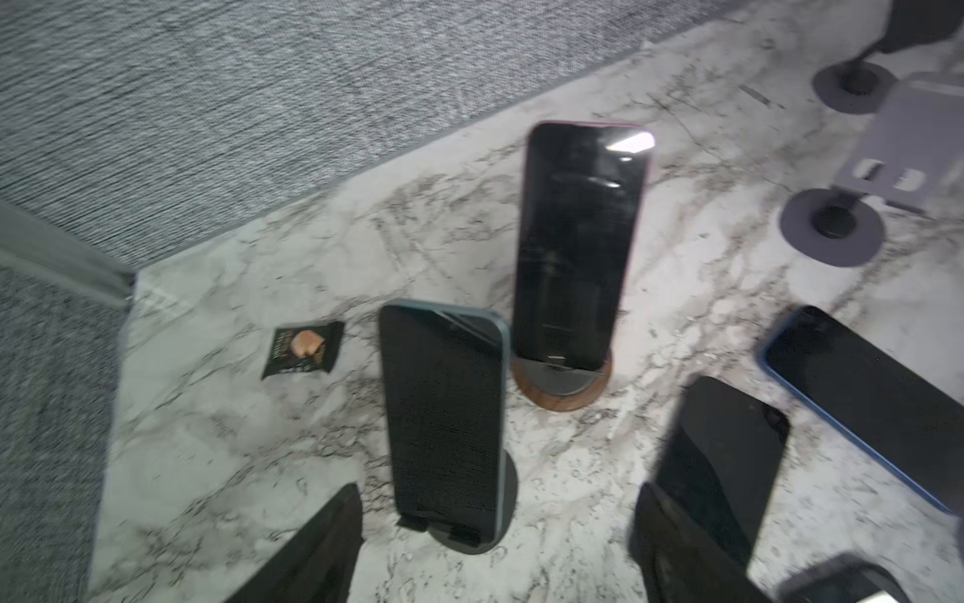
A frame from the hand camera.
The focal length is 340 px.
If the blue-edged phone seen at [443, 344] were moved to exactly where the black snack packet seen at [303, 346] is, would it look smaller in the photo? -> yes
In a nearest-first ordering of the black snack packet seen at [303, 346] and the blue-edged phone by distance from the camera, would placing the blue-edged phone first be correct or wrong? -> correct
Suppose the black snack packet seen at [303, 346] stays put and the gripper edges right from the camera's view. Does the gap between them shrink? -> no
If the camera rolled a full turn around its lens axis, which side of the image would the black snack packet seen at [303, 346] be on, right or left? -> left
